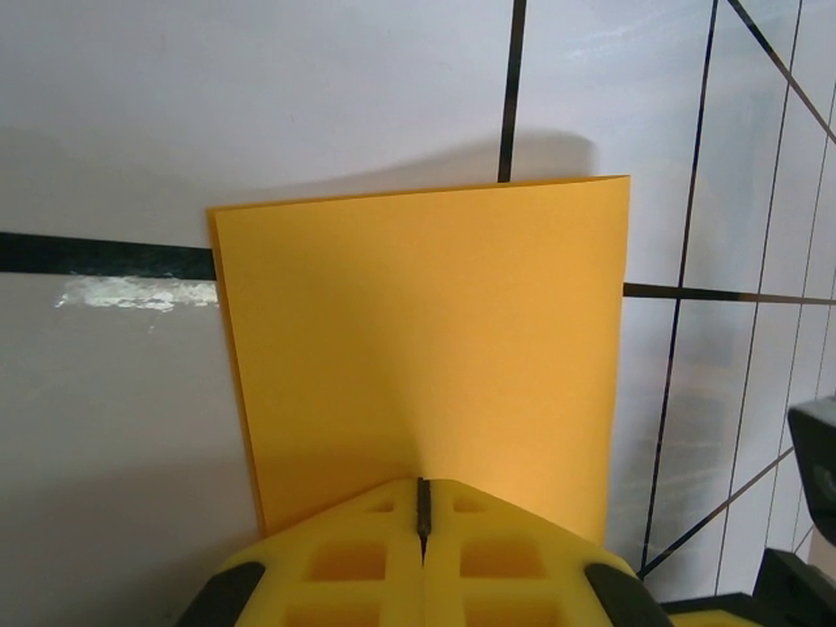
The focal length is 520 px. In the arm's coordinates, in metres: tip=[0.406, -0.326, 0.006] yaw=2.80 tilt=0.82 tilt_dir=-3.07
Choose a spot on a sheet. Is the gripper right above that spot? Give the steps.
Sheet: at (418, 328)
Spot straight below the gripper: (410, 498)
Gap right in the picture ≈ 0.000 m
Gap up in the picture ≈ 0.032 m
Picture right, in the arm's axes = (cos(yaw), sin(yaw)) = (cos(2.80), sin(2.80)) = (-0.942, 0.335)
Picture up, in the arm's axes = (-sin(yaw), cos(yaw)) = (-0.335, -0.942)
Move = gap right × picture right + gap up × picture up = 0.000 × (-0.942, 0.335) + 0.032 × (-0.335, -0.942) = (-0.011, -0.030) m
Goal = tip + move = (0.406, -0.326) + (-0.011, -0.030) = (0.395, -0.356) m
Length of the move = √((-0.011)² + (-0.030)²) = 0.032 m
Lined up (within 0.02 m)? 0.032 ≥ 0.02, so no
